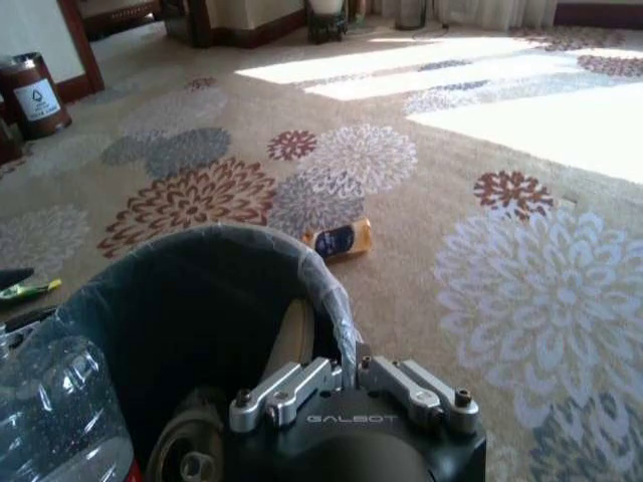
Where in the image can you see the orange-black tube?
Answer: (341, 240)
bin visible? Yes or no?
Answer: Yes.
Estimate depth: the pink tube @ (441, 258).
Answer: I'd need a view that shows the pink tube, and this one doesn't.
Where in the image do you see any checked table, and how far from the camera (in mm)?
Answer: The camera can't see the checked table from here.
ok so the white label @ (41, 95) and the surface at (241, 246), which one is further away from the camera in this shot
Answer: The white label @ (41, 95) is more distant.
